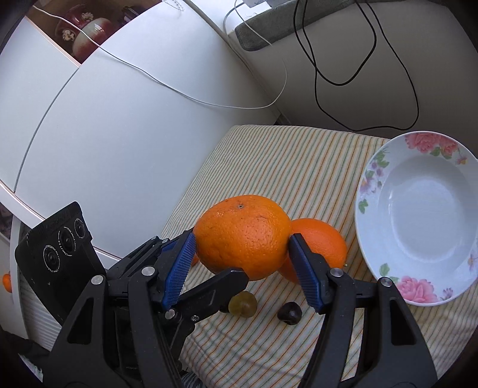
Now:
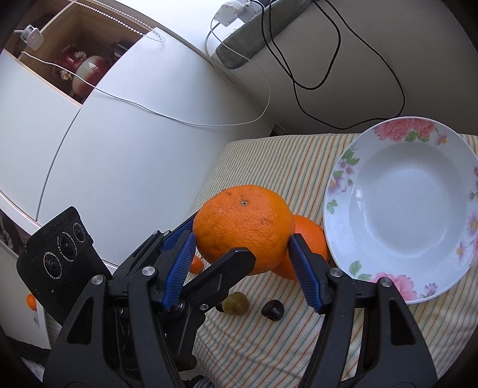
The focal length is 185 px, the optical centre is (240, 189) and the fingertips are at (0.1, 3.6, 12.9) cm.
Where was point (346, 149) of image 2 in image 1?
[378, 150]
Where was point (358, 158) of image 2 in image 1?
[388, 161]
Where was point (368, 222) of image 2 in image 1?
[394, 226]
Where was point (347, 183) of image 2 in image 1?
[376, 184]
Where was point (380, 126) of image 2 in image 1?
[410, 136]
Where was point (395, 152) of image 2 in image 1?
[421, 163]
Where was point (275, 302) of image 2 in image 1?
[292, 304]
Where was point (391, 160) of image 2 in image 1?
[416, 169]
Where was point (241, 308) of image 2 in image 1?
[251, 309]
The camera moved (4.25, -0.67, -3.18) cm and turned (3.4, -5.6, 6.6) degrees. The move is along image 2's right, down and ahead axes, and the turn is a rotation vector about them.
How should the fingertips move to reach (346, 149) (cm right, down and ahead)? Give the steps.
In image 1: (378, 150)
Lens distortion: too large to triangulate
Depth by eye ≈ 17.3 cm
Right of the camera ≈ 11.6 cm
Down from the camera ≈ -4.3 cm
Offset = (right, down, depth) - fingertips = (11.6, -4.3, 17.3) - (0.1, 3.6, 12.9) = (11.5, -7.9, 4.4) cm
Between the fingers? no
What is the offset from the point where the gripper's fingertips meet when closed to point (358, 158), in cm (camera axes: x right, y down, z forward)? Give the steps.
In image 1: (388, 161)
Lens distortion: too large to triangulate
Depth by eye ≈ 16.6 cm
Right of the camera ≈ 12.7 cm
Down from the camera ≈ -3.3 cm
Offset = (right, down, depth) - fingertips = (12.7, -3.3, 16.6) - (0.1, 3.6, 12.9) = (12.6, -6.9, 3.7) cm
Between the fingers? no
